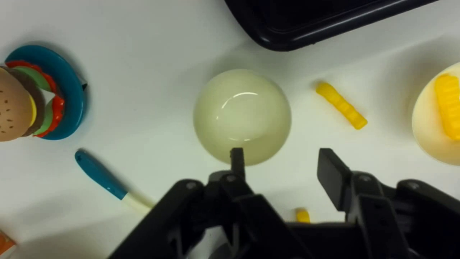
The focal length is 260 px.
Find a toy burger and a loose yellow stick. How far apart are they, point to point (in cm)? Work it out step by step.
Toy burger: pixel (16, 104), depth ~ 23.1 cm
Loose yellow stick: pixel (341, 105), depth ~ 22.9 cm
Difference in the image plane ~ 28.3 cm
Depth difference = 23.1 - 22.9 = 0.2 cm
Distance = sqrt(difference in the image plane**2 + depth difference**2) = sqrt(28.3**2 + 0.2**2) = 28.3 cm
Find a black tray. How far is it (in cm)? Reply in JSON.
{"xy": [305, 28], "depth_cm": 20.2}
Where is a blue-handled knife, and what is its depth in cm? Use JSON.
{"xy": [100, 174], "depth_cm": 29.3}
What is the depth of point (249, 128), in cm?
23.1
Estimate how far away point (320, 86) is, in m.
0.23
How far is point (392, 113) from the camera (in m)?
0.24
